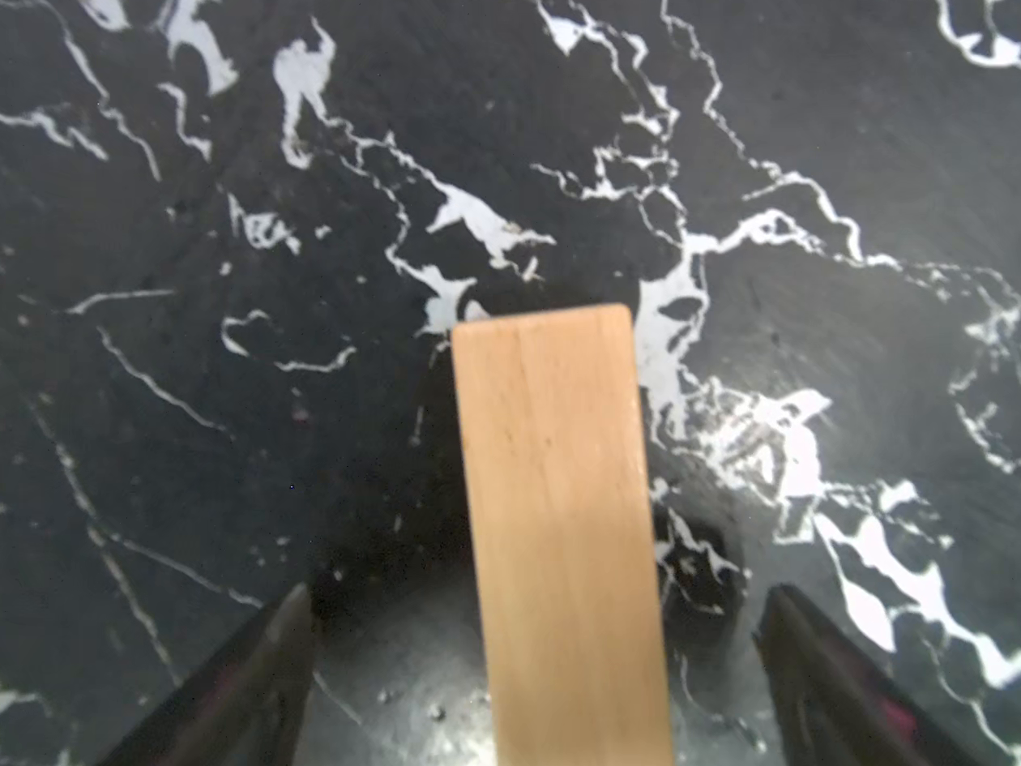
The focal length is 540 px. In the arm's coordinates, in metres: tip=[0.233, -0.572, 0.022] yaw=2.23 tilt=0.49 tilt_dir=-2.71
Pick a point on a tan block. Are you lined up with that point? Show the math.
Tan block: at (561, 510)
Going straight down, the gripper lands at: (548, 619)
Error right in the image ~ 0.001 m
Error up in the image ~ 0.021 m
Image right, in the arm's axes = (cos(yaw), sin(yaw)) = (cos(2.23), sin(2.23)) = (-0.612, 0.790)
Image up, in the arm's axes = (-sin(yaw), cos(yaw)) = (-0.790, -0.612)
Move = error right * image right + error up * image up = 0.001 * (-0.612, 0.790) + 0.021 * (-0.790, -0.612) = (-0.017, -0.012) m
Goal = tip + move = (0.233, -0.572) + (-0.017, -0.012) = (0.216, -0.584) m
Distance to move = sqrt((-0.017)**2 + (-0.012)**2) = 0.021 m
Lined up (within 0.02 m)? 0.021 >= 0.02, so no
